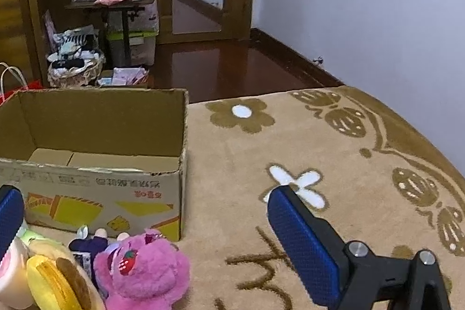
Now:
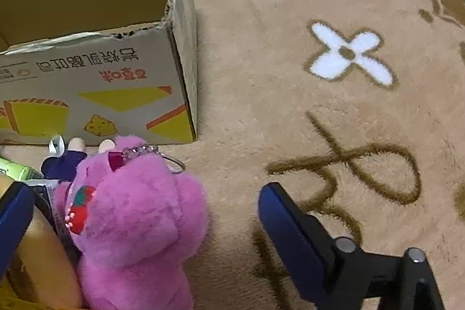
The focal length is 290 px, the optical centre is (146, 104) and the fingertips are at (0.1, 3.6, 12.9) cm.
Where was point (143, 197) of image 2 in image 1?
[161, 258]
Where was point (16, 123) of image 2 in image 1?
[55, 211]
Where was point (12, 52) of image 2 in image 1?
[83, 168]
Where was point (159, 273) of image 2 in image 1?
[160, 307]
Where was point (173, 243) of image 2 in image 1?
[172, 287]
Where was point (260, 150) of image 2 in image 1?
[222, 249]
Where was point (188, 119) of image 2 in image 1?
[178, 225]
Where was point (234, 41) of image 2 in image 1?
[212, 176]
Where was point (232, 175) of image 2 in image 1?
[203, 263]
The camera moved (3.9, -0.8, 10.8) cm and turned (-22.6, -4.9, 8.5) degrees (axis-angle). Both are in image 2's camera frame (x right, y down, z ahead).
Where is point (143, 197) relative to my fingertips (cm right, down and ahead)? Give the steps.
Same point in image 1: (161, 258)
Lens distortion: too large to triangulate
Depth ≈ 10.2 cm
Right of the camera = (x - centre x) * depth / focal length = (143 - 146) * 10.2 / 290 = -0.1 cm
Down from the camera = (y - centre y) * depth / focal length = (197 - 104) * 10.2 / 290 = 3.3 cm
From the fingertips = (right, down, depth) - fingertips = (-0.1, 3.3, 10.2) - (0.1, 3.6, 12.9) = (-0.2, -0.3, -2.7) cm
If I closed now, would that point be between the fingertips? maybe
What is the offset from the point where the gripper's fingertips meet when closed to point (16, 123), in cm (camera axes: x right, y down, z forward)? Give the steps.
Same point in image 1: (55, 211)
Lens distortion: large, but it has little effect on this depth
With the camera's turn undone = (55, 211) rotated by (22.6, 4.9, -8.5) degrees = (94, 101)
Shift in x = 94 - 16 = 78 px
Pixels from centre = 94 - 146 = -52 px
Depth = (focal length * move right - pixels from centre * move ahead) / shift = (290 * 3.9 - (-52) * 10.8) / 78 = (1131 - (-561.6)) / 78 = 1692.6 / 78 = 21.7 cm
Right of the camera ≈ -10.5 cm
Down from the camera ≈ 1.5 cm
From the fingertips = (right, down, depth) - fingertips = (-10.5, 1.5, 21.7) - (0.1, 3.6, 12.9) = (-10.6, -2.1, 8.8) cm
If I closed now, would that point be between the fingertips? no
